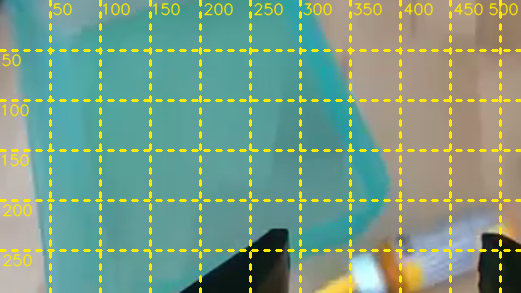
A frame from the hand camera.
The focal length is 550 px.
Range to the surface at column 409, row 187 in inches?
13.7 inches

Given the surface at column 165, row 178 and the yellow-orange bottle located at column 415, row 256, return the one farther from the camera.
the surface at column 165, row 178

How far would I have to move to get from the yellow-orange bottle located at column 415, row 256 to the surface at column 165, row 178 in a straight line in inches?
6.9 inches

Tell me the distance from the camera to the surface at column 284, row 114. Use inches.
15.3 inches

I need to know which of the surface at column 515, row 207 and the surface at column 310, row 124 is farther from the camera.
the surface at column 310, row 124

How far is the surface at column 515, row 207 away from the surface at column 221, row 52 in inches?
9.4 inches

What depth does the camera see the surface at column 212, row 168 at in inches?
14.9 inches

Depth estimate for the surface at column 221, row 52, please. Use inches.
16.6 inches

